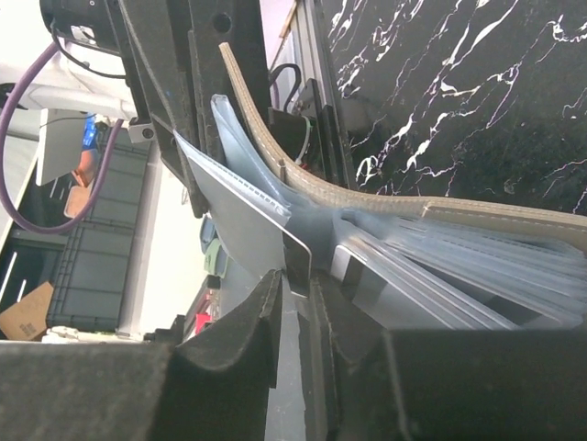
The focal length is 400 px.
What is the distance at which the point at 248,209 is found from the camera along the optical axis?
0.426ft

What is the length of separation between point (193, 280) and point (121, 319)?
429 millimetres

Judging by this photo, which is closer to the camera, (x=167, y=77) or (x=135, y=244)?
(x=167, y=77)

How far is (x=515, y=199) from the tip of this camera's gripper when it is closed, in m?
0.148

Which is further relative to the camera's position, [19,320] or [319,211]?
[19,320]

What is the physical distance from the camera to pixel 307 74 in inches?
22.74

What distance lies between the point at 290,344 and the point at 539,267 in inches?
15.04

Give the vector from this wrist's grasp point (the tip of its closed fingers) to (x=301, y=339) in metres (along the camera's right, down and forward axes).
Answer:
(0.008, 0.112, 0.294)

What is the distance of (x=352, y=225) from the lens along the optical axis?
0.396 ft

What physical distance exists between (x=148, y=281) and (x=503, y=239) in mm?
2366

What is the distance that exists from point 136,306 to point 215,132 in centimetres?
228.5

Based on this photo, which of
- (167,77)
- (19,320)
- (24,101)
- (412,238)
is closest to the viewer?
(412,238)

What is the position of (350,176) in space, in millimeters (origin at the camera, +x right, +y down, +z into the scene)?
(59, -45, 408)

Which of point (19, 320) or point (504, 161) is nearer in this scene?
point (504, 161)

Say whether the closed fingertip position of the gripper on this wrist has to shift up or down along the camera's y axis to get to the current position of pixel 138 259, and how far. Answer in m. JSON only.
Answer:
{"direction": "down", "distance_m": 0.211}

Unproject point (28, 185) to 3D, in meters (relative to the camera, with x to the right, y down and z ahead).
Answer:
(-1.768, -0.235, 2.667)

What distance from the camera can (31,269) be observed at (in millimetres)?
2439

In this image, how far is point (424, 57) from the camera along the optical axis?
32.6cm

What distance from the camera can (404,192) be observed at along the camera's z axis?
321 millimetres

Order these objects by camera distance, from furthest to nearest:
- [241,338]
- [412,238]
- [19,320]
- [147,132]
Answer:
[19,320]
[147,132]
[412,238]
[241,338]

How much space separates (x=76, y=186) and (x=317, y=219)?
8.932 ft

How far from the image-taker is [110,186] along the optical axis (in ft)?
8.326

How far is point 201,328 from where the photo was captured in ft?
2.758

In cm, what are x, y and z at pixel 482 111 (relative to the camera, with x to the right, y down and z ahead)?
(12.4, -7.1, 25.6)

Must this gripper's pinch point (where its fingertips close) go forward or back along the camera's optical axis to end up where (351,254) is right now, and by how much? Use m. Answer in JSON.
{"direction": "back", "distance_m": 0.033}

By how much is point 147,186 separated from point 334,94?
237.8 cm

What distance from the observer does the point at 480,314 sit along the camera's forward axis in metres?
0.115
